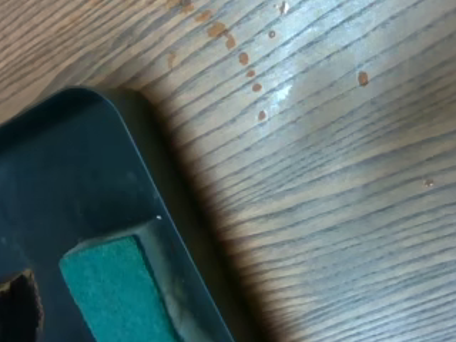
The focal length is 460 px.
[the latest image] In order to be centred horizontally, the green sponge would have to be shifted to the right.
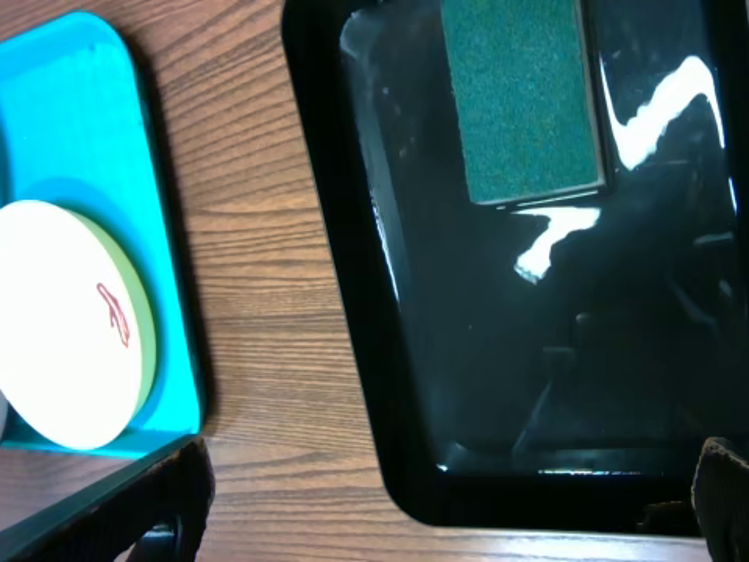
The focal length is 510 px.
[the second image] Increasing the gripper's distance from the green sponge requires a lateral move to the left.
